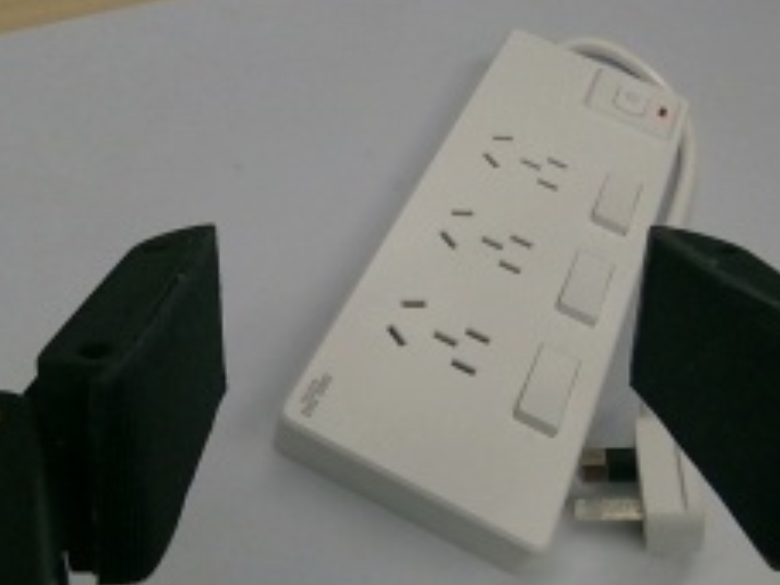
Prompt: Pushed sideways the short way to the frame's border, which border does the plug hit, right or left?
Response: right

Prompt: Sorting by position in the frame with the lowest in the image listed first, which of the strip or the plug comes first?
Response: the plug

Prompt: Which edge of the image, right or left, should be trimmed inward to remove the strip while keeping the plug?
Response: left

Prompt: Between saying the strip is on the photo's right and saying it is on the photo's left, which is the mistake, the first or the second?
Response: the second

